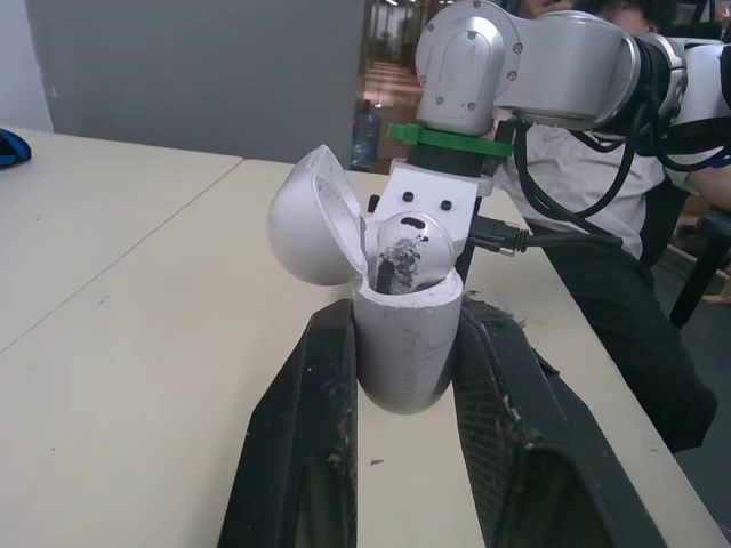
### the depth at point 651,65 (inches)? Answer in JSON.
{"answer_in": 10.5}

### Say which is more distant from the camera: point 95,299 or point 48,105. Answer in JSON.
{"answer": "point 48,105"}

### Point 584,105 further away than point 87,281? Answer in JSON.
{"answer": false}

### How far from the camera would you say point 425,338 is (inches)? Answer in JSON.
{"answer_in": 3.0}

### What distance separates point 283,413 from the camera (inches)? Answer in JSON.
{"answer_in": 2.5}

### How far is point 283,413 from point 584,105 (inches)? Answer in JSON.
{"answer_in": 9.7}

### Between point 651,65 and point 425,338, what's the distance (inches)? Answer in JSON.
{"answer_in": 11.1}

